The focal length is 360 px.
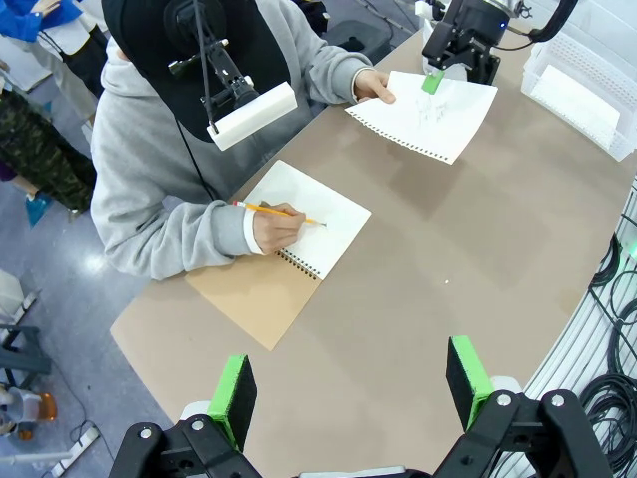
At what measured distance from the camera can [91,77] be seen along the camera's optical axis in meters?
1.37

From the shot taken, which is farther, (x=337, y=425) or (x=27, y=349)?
(x=27, y=349)

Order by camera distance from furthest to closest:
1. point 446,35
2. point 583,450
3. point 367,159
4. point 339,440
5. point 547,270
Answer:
point 367,159, point 547,270, point 339,440, point 446,35, point 583,450

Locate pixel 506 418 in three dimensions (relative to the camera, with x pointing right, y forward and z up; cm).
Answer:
(5.1, 8.1, -4.9)

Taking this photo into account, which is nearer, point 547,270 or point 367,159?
point 547,270

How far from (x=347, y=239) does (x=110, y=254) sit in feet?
1.39

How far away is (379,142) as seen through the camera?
2.132 ft

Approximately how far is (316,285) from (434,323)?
0.643 feet

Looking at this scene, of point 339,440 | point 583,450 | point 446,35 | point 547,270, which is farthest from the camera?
point 547,270

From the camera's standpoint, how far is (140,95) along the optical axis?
493 mm

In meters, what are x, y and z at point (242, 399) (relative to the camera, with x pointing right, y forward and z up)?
(-0.027, 0.116, -0.056)

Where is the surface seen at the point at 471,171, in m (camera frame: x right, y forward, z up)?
(0.273, 0.600, 0.121)

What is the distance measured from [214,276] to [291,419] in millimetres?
274

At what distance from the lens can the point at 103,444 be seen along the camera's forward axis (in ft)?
4.39

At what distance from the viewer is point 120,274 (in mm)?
1645

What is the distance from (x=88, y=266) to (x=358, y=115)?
70.01 inches

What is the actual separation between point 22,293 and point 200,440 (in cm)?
249.4

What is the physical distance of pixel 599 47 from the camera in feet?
2.54

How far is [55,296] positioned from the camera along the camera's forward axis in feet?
5.49

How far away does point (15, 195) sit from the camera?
2055 millimetres

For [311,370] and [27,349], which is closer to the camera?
[311,370]

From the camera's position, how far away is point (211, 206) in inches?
22.55

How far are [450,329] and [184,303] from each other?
449 mm
